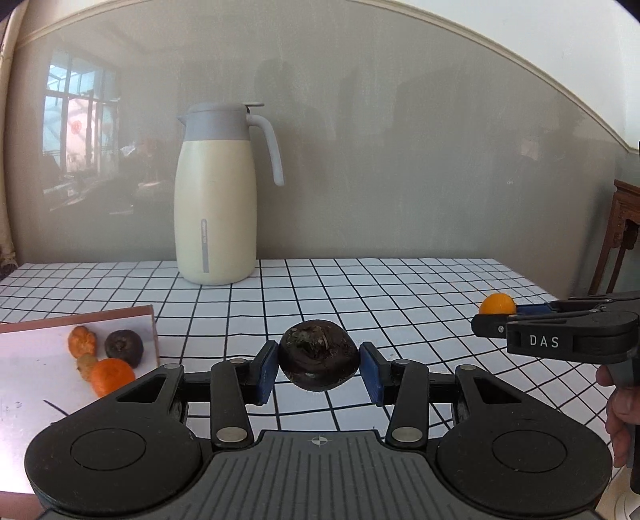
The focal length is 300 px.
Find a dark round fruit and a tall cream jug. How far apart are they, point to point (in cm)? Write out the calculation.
Dark round fruit: pixel (319, 356), depth ≈ 13.5 cm
Tall cream jug: pixel (214, 199), depth ≈ 38.5 cm
Offset in the image plane ≈ 20.3 cm
Depth offset = 38.5 − 13.5 = 25.0 cm
Straight-line distance = √(offset in the image plane² + depth offset²) = √(20.3² + 25.0²) = 32.2 cm
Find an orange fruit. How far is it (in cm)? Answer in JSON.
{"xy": [110, 374], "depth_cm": 19.3}
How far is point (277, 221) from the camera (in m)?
0.55
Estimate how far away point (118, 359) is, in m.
0.21
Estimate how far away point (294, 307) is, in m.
0.40
